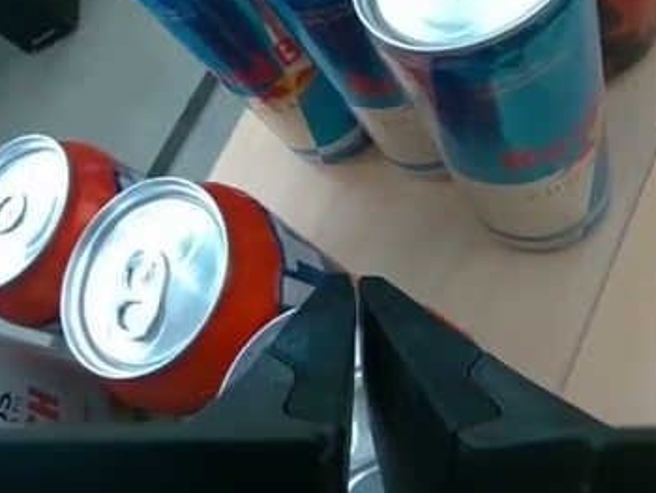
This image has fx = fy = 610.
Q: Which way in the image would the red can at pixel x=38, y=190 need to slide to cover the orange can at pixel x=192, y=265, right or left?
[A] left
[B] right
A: B
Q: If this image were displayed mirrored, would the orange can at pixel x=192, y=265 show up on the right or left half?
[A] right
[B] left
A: A
